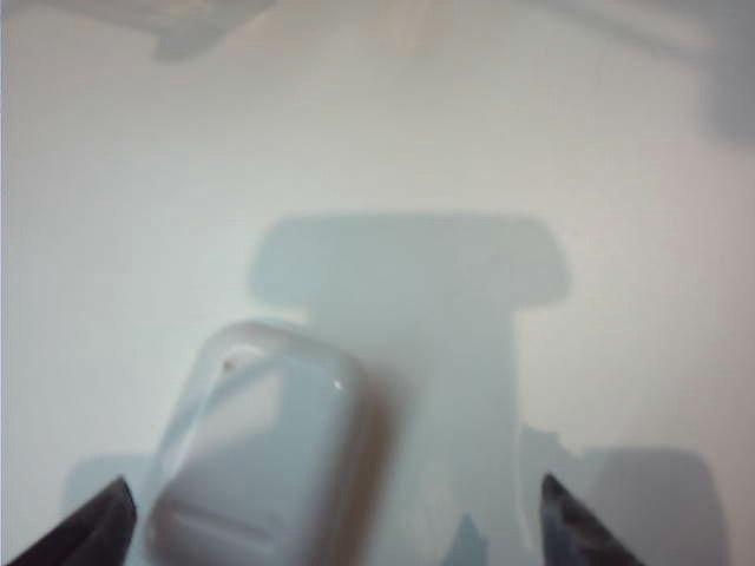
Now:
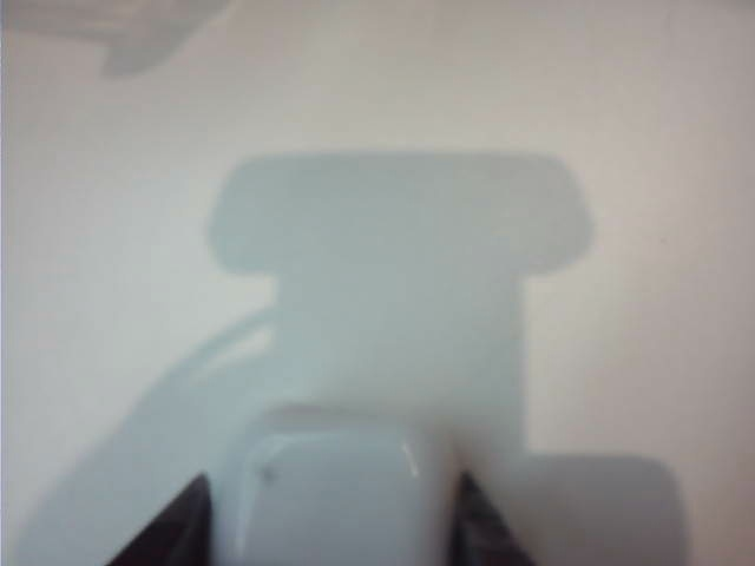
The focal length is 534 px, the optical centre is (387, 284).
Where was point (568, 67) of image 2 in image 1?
[494, 117]
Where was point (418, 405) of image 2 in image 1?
[352, 348]
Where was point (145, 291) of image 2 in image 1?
[156, 243]
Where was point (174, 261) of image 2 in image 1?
[181, 223]
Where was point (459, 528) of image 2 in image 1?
on the gripper
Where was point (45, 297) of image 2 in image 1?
[77, 239]
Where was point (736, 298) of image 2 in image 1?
[597, 295]
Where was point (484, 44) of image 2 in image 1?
[435, 93]
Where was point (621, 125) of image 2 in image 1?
[528, 163]
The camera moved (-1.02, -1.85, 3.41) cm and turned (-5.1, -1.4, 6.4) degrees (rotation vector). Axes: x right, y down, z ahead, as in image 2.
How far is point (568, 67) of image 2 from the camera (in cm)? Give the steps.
Same point in image 1: (494, 117)
Lens distortion: small
With the camera's turn undone = (494, 117) rotated by (5.1, 1.4, -6.4) degrees = (489, 50)
Parallax in x = 489 - 568 = -79 px
Pixels from centre = 489 - 387 = 102 px
Depth = (focal length · move right - pixels from centre · move ahead) / parallax = (534 · (-1.02) - 102 · 3.41) / (-79) = (-544.68 - 347.82) / (-79) = -892.5 / (-79) = 11.3 cm
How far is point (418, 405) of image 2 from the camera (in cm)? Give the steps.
Same point in image 1: (352, 348)
Lens distortion: small
With the camera's turn undone = (352, 348) rotated by (5.1, 1.4, -6.4) degrees = (370, 303)
Parallax in y = 303 - 405 = -102 px
Pixels from centre = 303 - 284 = 19 px
Depth = (focal length · move down - pixels from centre · move ahead) / parallax = (534 · (-1.85) - 19 · 3.41) / (-102) = (-987.9 - 64.79) / (-102) = -1052.69 / (-102) = 10.3 cm
